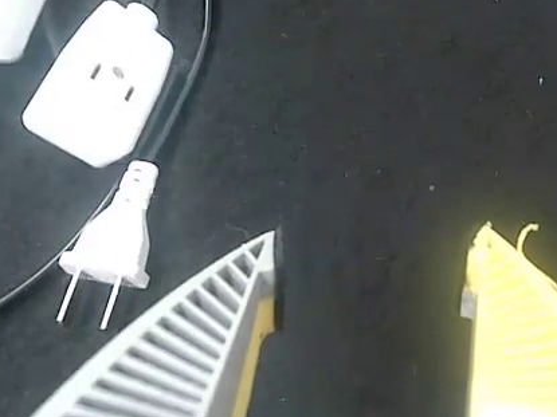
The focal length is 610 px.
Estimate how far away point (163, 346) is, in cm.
9.2
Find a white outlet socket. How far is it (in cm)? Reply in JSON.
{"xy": [99, 83], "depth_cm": 19.0}
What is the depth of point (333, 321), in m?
0.184
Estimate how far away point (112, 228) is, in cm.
18.1
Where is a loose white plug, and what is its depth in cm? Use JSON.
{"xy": [110, 246], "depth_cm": 17.7}
